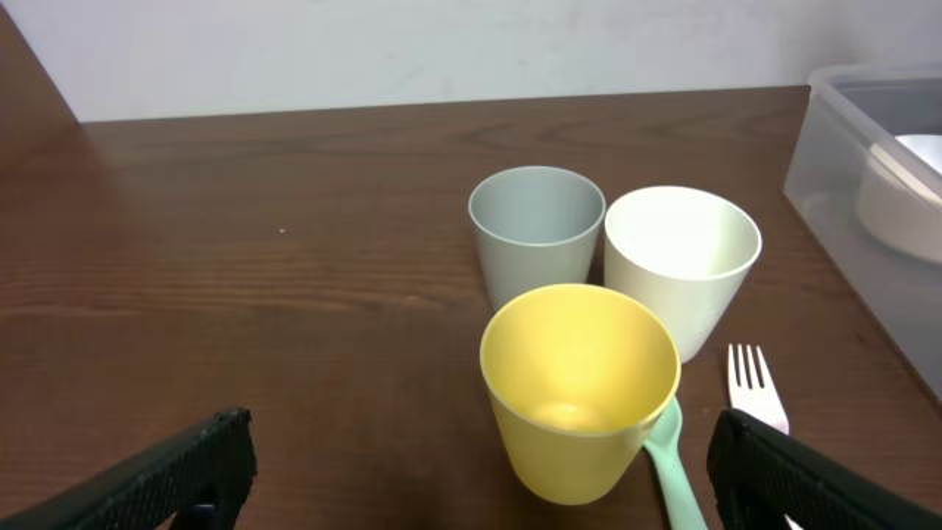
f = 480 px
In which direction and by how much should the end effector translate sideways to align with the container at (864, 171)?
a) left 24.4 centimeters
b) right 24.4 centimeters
b) right 24.4 centimeters
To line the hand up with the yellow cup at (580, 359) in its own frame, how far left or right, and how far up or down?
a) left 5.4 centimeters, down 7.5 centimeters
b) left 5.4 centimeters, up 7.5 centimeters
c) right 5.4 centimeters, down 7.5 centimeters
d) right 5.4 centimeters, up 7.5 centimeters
c) right 5.4 centimeters, down 7.5 centimeters
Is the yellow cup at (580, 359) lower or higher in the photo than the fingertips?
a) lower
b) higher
b) higher
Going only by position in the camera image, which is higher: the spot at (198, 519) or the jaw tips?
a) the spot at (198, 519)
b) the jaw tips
b) the jaw tips
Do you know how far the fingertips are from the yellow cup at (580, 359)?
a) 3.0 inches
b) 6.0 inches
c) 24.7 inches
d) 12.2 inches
b) 6.0 inches
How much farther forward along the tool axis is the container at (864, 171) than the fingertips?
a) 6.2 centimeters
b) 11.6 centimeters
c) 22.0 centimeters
c) 22.0 centimeters
